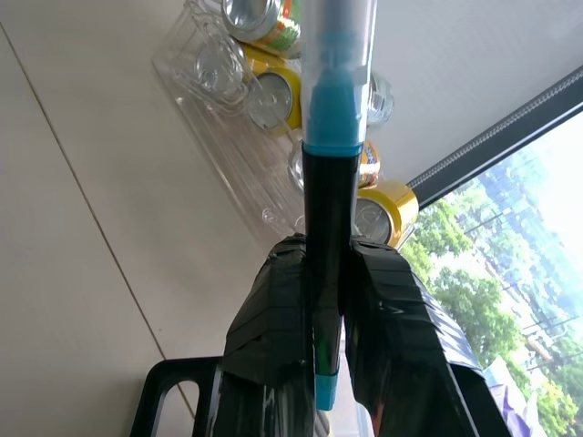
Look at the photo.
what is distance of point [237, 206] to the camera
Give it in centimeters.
32.1
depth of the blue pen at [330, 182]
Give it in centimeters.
7.2
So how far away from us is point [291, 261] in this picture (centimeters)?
8.1
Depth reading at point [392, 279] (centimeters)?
7.1
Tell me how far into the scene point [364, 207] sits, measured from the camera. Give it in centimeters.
31.3
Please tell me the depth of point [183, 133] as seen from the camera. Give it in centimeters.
32.3
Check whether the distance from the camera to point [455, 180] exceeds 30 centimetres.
yep
